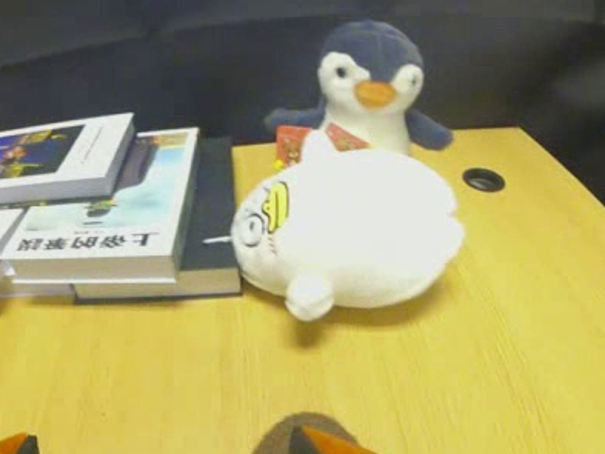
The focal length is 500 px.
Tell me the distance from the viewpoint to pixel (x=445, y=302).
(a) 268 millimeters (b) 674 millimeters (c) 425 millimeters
(c) 425 millimeters
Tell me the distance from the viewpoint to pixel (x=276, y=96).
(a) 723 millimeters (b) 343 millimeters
(a) 723 millimeters
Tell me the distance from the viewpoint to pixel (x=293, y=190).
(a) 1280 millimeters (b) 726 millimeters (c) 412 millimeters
(c) 412 millimeters
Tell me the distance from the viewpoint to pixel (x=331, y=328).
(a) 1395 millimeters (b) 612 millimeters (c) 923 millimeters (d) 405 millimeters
(d) 405 millimeters
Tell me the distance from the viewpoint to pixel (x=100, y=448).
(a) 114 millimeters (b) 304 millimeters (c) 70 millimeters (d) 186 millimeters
(b) 304 millimeters
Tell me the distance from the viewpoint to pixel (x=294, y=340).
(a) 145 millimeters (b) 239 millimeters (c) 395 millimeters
(c) 395 millimeters
